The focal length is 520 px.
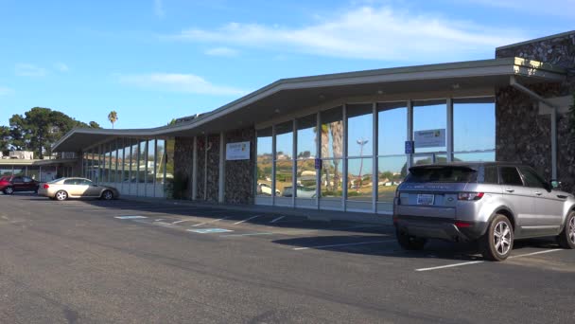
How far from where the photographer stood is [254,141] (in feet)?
87.5

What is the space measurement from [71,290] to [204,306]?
194 cm

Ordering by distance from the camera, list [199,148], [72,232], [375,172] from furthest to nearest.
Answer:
[199,148], [375,172], [72,232]

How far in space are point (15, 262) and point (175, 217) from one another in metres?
9.70

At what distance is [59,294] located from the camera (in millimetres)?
6320

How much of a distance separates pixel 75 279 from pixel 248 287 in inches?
95.9

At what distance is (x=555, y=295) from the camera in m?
6.41

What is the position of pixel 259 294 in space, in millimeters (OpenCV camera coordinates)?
(-339, 1602, 6363)

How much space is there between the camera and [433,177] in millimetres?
9289

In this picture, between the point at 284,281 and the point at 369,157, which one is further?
the point at 369,157

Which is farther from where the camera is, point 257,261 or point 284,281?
point 257,261

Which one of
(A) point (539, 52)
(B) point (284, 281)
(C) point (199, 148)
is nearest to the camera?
(B) point (284, 281)

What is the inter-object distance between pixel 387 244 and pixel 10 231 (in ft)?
29.9

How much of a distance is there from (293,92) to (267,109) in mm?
3780

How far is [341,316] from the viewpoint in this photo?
17.7 ft

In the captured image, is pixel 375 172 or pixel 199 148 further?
pixel 199 148

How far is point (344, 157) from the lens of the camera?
68.4 ft

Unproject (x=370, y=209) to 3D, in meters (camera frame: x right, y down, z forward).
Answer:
(3.09, 1.78, 19.55)

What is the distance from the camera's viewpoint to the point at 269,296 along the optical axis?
6.27 meters

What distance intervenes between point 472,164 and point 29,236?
968 cm

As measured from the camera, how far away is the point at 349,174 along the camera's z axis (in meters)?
20.8

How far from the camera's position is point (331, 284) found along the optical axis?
22.8ft

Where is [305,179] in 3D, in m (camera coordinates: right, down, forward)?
(0.81, 0.77, 23.09)
